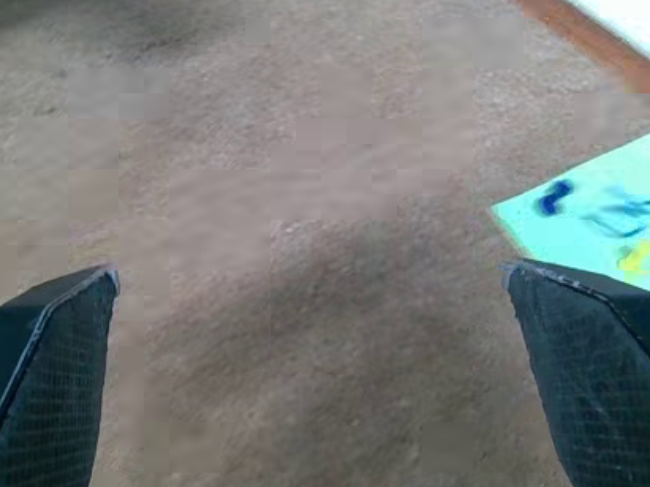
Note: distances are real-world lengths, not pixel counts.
The estimated distance from the spot at pixel 383,231 to the spot at pixel 461,268 is 1 inch.
The estimated distance from the spot at pixel 481,454 to the spot at pixel 622,362 is 4 inches.
The estimated distance from the spot at pixel 356,173 to the spot at pixel 125,0 is 5 inches.
Of the spot at pixel 622,362 and the spot at pixel 125,0, the one with the larger depth is the spot at pixel 125,0.
Between the spot at pixel 481,454 and the spot at pixel 356,173, the one closer to the camera is the spot at pixel 481,454.
The camera sees the spot at pixel 228,52 at a depth of 10 inches.
The spot at pixel 461,268 has a depth from the camera of 8 inches.
